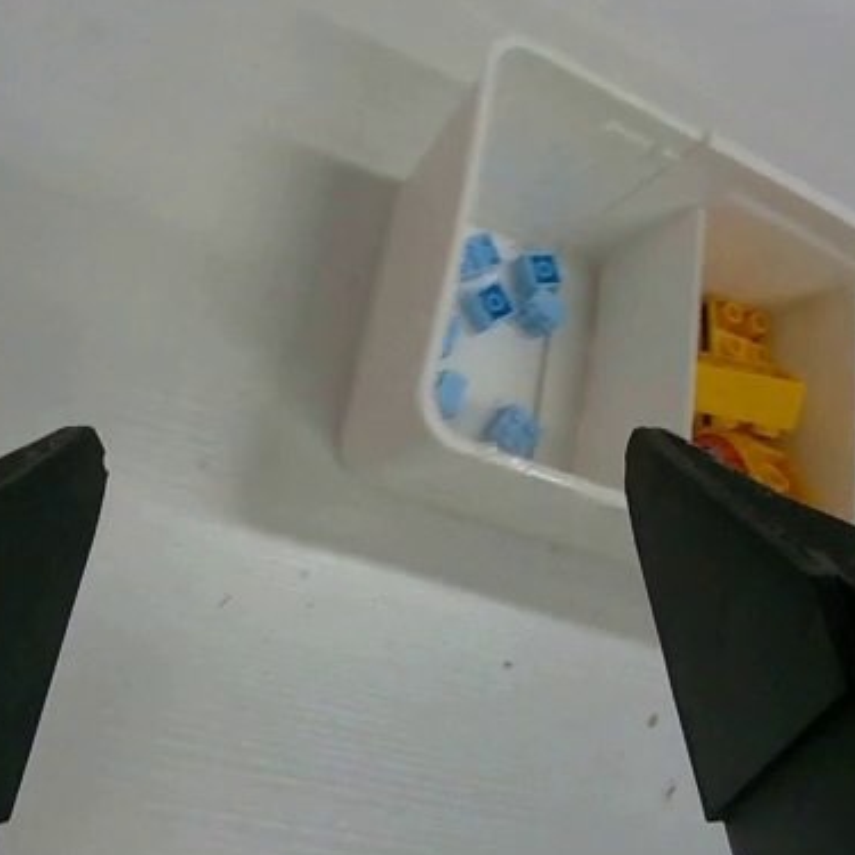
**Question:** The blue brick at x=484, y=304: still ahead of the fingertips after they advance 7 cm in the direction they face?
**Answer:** Yes

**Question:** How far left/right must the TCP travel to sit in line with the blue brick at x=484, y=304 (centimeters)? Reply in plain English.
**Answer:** The left/right displacement of the blue brick at x=484, y=304 relative to the tool tip is 3.6 cm to the right.

